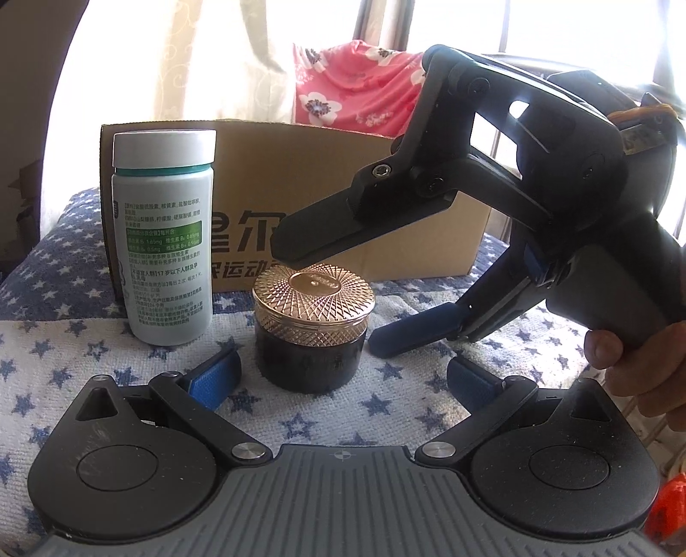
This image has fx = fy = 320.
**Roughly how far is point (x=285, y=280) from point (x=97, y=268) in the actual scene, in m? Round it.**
The 3D distance between point (x=285, y=280) and point (x=97, y=268) comes to 0.20 m.

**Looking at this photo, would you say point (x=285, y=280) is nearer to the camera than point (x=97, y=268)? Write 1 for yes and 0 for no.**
1

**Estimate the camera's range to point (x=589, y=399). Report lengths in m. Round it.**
In this image, the depth of point (x=589, y=399) is roughly 0.07 m.

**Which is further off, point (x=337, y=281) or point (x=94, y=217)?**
Of the two, point (x=337, y=281) and point (x=94, y=217), the farther is point (x=94, y=217).

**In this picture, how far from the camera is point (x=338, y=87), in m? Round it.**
Relative to the camera, point (x=338, y=87) sits at a depth of 1.48 m.

